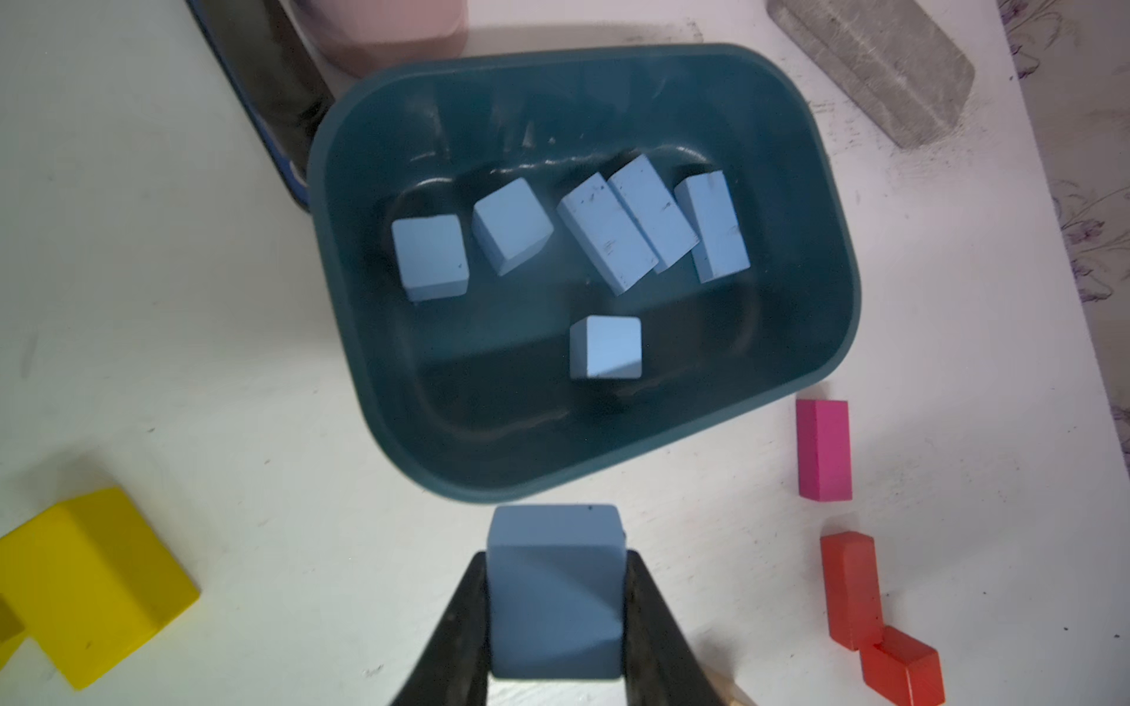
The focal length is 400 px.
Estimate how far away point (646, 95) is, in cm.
21.2
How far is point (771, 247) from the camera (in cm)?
24.8
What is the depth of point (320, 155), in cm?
14.4
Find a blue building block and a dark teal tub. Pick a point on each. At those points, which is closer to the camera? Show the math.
Blue building block: at (555, 603), depth ≈ 8.4 cm
Dark teal tub: at (814, 256), depth ≈ 22.6 cm
Comparison: 8.4 < 22.6
Closer: blue building block
